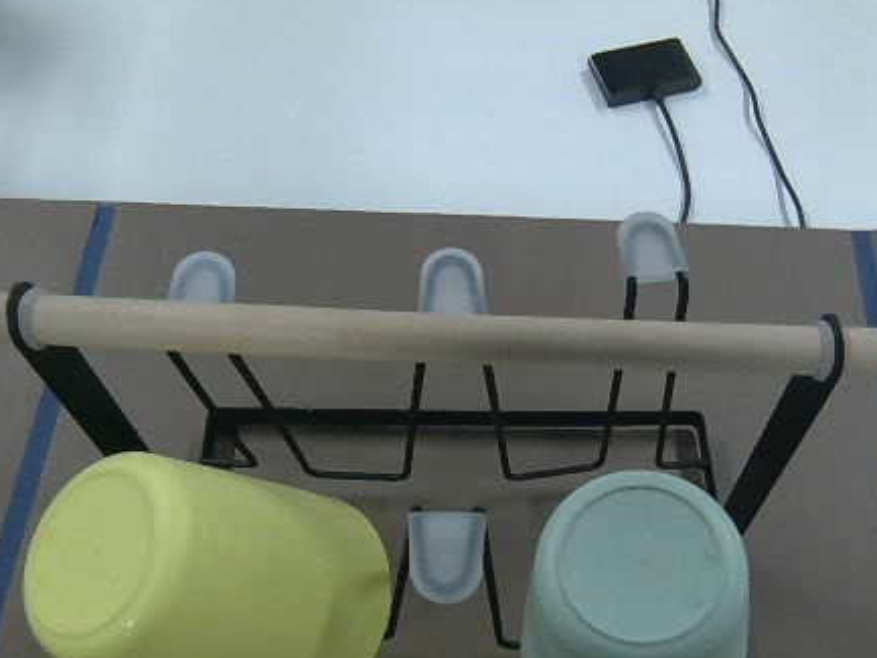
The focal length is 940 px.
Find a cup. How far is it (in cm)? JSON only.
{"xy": [199, 586], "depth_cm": 24.2}
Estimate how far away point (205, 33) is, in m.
0.70
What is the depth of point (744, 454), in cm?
44.4
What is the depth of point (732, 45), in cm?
72.1
